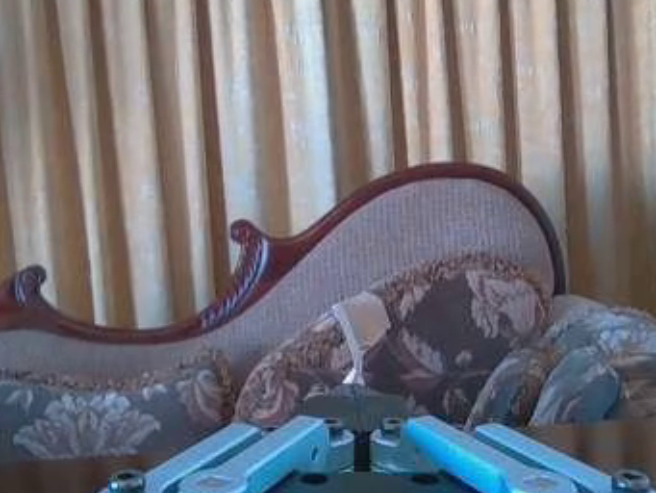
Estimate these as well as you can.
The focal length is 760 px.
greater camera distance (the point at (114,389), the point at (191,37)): point at (191,37)
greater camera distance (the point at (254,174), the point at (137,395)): point at (254,174)
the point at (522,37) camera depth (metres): 2.46
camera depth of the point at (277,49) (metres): 2.41
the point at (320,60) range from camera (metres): 2.37
